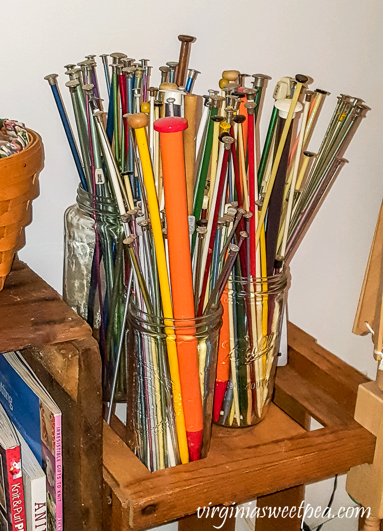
Operator: Which is bigger in real life, the clear glass jar at (97, 275) or the yellow knitting needle at (164, 277)?
Robot: the yellow knitting needle
Operator: In this image, is the ball mason jar at (158, 383) narrower than 6 centimeters?
Robot: nope
Operator: Which of these is bigger in the real scene: the ball mason jar at (158, 383) or the orange knitting needle at (180, 273)?
Robot: the orange knitting needle
